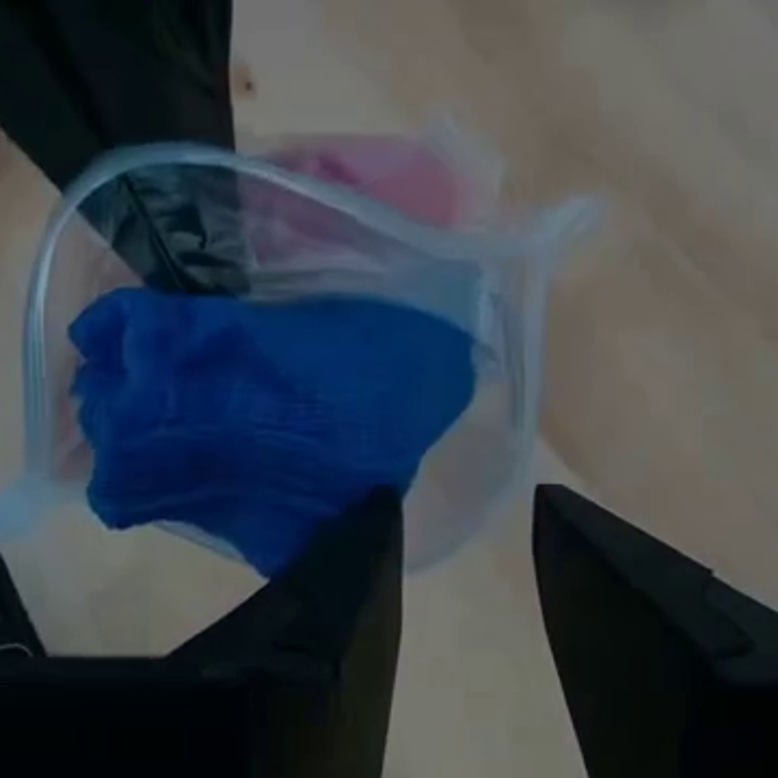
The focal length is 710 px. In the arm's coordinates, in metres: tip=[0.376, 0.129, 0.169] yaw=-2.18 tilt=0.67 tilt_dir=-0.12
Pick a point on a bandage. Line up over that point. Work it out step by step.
Bandage: pixel (249, 422)
Going straight down, the gripper lands at: (587, 533)
Error right in the picture ~ -0.032 m
Error up in the picture ~ 0.014 m
Picture right, in the arm's axes = (cos(yaw), sin(yaw)) = (cos(-2.18), sin(-2.18)) = (-0.572, -0.820)
Picture up, in the arm's axes = (-sin(yaw), cos(yaw)) = (0.820, -0.572)
Move = error right * picture right + error up * picture up = -0.032 * (-0.572, -0.820) + 0.014 * (0.820, -0.572) = (0.030, 0.018) m
Goal = tip + move = (0.376, 0.129) + (0.030, 0.018) = (0.406, 0.147) m
Distance to move = sqrt(0.030**2 + 0.018**2) = 0.035 m
Lined up before the move (within 0.02 m)? 0.035 >= 0.02, so no
